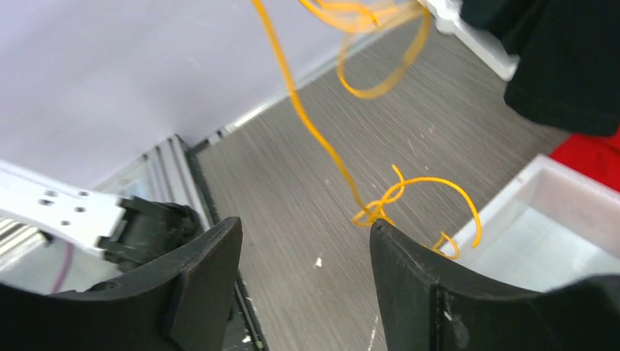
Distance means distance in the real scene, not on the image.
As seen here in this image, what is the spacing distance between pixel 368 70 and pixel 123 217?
17.56 inches

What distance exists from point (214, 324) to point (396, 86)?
1.671 ft

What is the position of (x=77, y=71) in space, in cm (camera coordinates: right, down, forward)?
(-37.1, -16.6, 53.6)

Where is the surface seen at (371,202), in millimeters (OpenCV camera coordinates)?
(81, 36, 444)

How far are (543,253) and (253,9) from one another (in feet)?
1.858

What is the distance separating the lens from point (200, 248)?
0.337 feet

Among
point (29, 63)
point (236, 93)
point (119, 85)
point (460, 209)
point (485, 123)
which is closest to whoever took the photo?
point (460, 209)

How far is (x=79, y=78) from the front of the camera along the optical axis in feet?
1.780

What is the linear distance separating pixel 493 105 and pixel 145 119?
0.592 meters

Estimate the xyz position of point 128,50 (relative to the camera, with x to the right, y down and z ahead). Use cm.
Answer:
(-29.6, -20.5, 54.9)

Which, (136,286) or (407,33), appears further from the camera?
(407,33)

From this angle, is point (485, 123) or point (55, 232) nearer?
point (55, 232)

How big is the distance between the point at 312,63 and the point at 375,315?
53.0 cm

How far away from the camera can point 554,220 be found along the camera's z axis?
35.3 cm

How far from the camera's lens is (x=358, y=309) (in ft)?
1.223

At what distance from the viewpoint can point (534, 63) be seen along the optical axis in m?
0.249

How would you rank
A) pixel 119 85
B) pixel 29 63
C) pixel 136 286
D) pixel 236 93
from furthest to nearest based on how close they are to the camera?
pixel 236 93 > pixel 119 85 > pixel 29 63 > pixel 136 286

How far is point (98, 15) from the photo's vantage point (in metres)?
0.502

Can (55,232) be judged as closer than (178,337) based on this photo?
No

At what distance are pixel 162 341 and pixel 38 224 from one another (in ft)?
1.180

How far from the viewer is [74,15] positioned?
1.607 feet

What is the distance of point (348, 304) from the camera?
38.0 centimetres

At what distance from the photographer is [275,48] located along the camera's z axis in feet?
2.159
